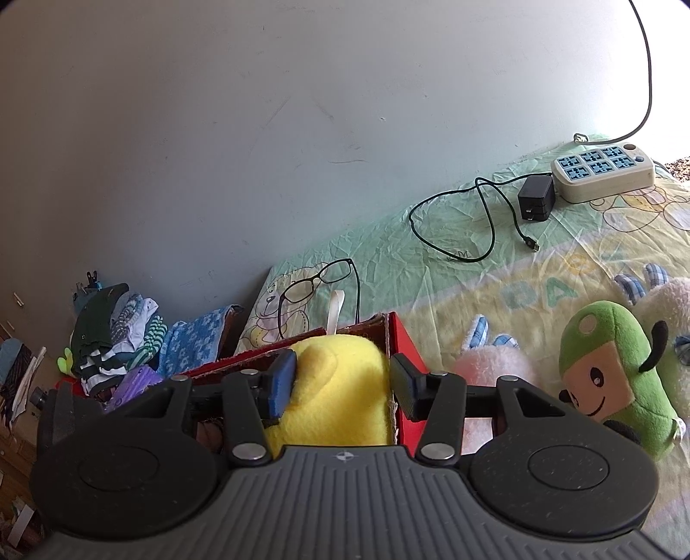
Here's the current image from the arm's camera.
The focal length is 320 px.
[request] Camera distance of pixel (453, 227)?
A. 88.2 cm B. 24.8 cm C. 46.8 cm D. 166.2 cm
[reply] C
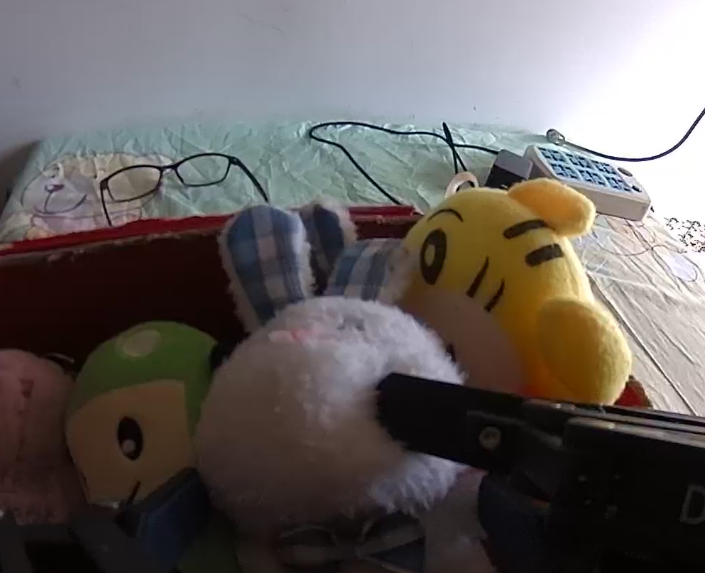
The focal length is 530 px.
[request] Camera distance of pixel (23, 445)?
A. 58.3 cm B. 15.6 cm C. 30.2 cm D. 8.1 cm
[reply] B
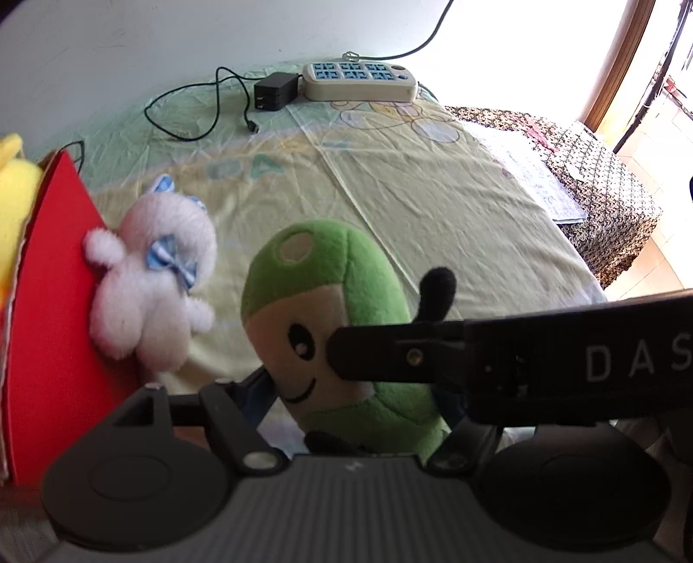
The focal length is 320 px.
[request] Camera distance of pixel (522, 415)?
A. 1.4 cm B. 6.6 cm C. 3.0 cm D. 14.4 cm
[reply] B
